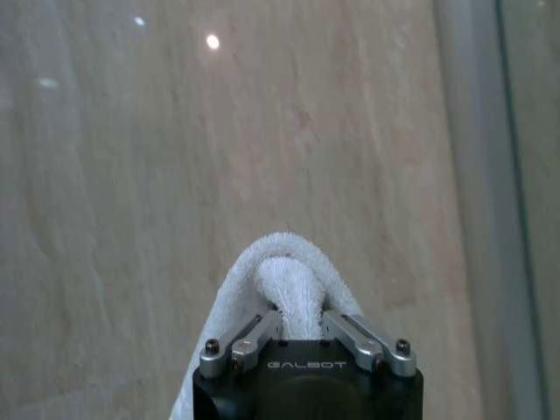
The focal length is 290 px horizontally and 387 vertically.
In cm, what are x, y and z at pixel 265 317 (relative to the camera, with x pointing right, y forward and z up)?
(-0.9, 16.3, -4.5)

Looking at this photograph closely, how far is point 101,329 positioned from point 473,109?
382mm

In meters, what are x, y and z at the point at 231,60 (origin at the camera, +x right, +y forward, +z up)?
(-0.049, 0.279, 0.111)

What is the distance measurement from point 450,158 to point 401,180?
0.167ft

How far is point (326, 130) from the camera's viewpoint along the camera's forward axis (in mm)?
280

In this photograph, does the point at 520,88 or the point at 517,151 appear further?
the point at 520,88

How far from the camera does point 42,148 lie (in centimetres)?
27.9

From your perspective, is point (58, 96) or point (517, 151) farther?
point (58, 96)

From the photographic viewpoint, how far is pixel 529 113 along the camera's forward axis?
28.6 centimetres

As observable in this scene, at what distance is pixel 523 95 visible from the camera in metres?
0.28

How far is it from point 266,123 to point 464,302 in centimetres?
23.6

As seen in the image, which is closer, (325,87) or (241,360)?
(241,360)

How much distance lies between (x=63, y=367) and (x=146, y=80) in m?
0.23

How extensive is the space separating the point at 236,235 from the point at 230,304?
0.330ft

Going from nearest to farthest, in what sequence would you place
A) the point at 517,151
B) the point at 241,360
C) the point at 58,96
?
the point at 241,360, the point at 517,151, the point at 58,96

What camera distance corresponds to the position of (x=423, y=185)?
0.28 m

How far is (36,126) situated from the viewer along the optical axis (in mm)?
278

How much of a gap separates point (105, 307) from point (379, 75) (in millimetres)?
320

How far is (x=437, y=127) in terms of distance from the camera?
28.0cm

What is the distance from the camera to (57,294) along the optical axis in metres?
0.28

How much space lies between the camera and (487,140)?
0.24 metres

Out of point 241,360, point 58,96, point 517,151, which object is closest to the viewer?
point 241,360

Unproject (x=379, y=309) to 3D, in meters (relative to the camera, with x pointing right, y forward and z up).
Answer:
(0.097, 0.282, -0.072)
